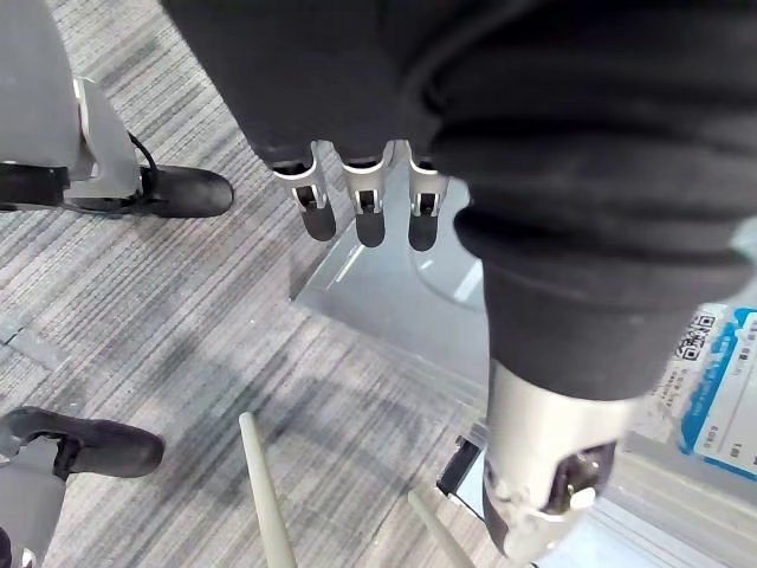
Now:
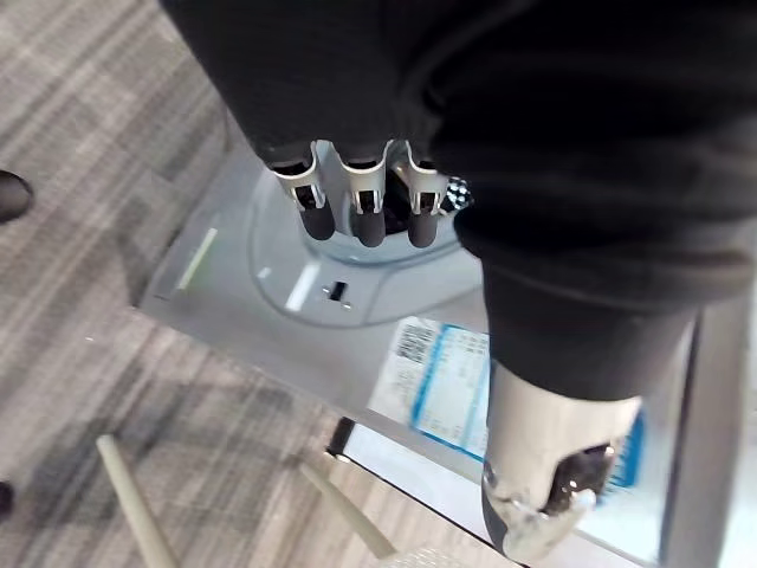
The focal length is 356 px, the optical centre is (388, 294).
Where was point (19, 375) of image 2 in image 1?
[194, 342]
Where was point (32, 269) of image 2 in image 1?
[221, 252]
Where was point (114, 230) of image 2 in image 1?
[289, 229]
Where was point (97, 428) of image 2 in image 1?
[241, 405]
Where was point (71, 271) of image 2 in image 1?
[249, 259]
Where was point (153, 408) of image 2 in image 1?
[289, 397]
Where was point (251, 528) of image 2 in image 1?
[351, 545]
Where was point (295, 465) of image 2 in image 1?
[403, 491]
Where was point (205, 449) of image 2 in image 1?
[324, 449]
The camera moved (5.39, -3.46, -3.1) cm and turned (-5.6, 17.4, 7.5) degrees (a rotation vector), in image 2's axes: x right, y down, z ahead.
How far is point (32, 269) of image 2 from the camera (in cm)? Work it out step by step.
Match in image 1: (221, 252)
Lens distortion: small
With the camera's turn undone = (221, 252) rotated by (5.6, -17.4, -7.5) degrees = (49, 238)
Disparity in y = 238 - 269 = -31 px
Pixels from centre = 238 - 294 = -56 px
Depth = (focal length * move down - pixels from centre * move ahead) / disparity = (356 * (-3.46) - (-56) * (-3.1)) / (-31) = (-1231.76 - 173.6) / (-31) = -1405.36 / (-31) = 45.3 cm
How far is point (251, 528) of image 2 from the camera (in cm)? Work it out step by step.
Match in image 1: (351, 545)
Lens distortion: small
With the camera's turn undone = (351, 545) rotated by (5.6, -17.4, -7.5) degrees = (273, 520)
Disparity in x = 273 - 251 = 22 px
Pixels from centre = 273 - 388 = -115 px
Depth = (focal length * move right - pixels from centre * move ahead) / disparity = (356 * 5.39 - (-115) * (-3.1)) / 22 = (1918.84 - 356.5) / 22 = 1562.34 / 22 = 71.0 cm
